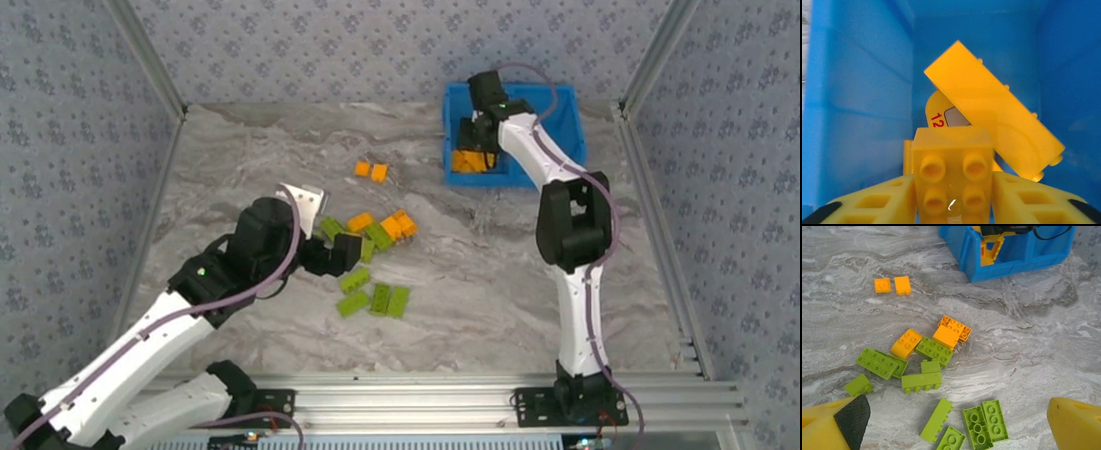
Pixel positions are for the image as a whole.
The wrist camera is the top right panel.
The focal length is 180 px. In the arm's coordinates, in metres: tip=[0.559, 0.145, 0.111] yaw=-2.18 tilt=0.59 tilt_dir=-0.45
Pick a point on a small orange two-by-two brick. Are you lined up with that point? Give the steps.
Small orange two-by-two brick: pixel (952, 154)
Spot straight below the gripper: (954, 181)
Gap right in the picture ≈ 0.001 m
Gap up in the picture ≈ 0.016 m
Picture right, in the arm's axes = (cos(yaw), sin(yaw)) = (cos(-2.18), sin(-2.18)) = (-0.572, -0.820)
Picture up, in the arm's axes = (-sin(yaw), cos(yaw)) = (0.820, -0.572)
Move = gap right × picture right + gap up × picture up = 0.001 × (-0.572, -0.820) + 0.016 × (0.820, -0.572) = (0.013, -0.010) m
Goal = tip + move = (0.559, 0.145) + (0.013, -0.010) = (0.572, 0.135) m
Length of the move = √(0.013² + (-0.010)²) = 0.016 m
Lined up (within 0.02 m)? 0.016 < 0.02, so yes
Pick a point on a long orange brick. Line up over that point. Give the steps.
Long orange brick: pixel (994, 111)
Spot straight below the gripper: (954, 181)
Gap right in the picture ≈ 0.023 m
Gap up in the picture ≈ 0.038 m
Picture right, in the arm's axes = (cos(yaw), sin(yaw)) = (cos(-2.18), sin(-2.18)) = (-0.572, -0.820)
Picture up, in the arm's axes = (-sin(yaw), cos(yaw)) = (0.820, -0.572)
Move = gap right × picture right + gap up × picture up = 0.023 × (-0.572, -0.820) + 0.038 × (0.820, -0.572) = (0.018, -0.041) m
Goal = tip + move = (0.559, 0.145) + (0.018, -0.041) = (0.577, 0.104) m
Length of the move = √(0.018² + (-0.041)²) = 0.045 m
Lined up before the move (within 0.02 m)? 0.045 ≥ 0.02, so no
